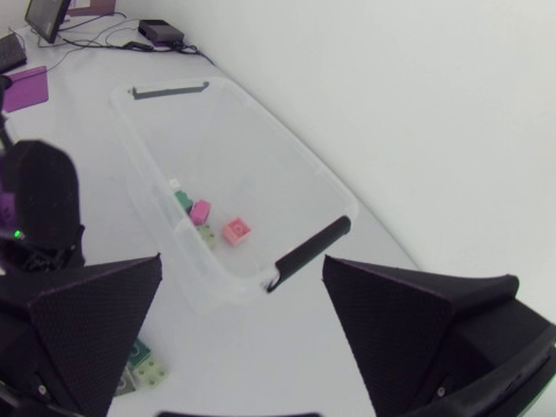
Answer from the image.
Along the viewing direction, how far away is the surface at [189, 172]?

Looks like 45.3 cm.

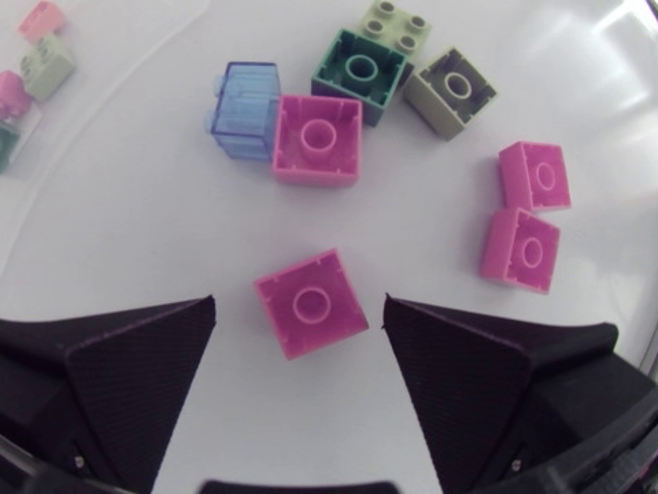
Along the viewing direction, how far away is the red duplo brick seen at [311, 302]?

Looks like 11.3 cm.

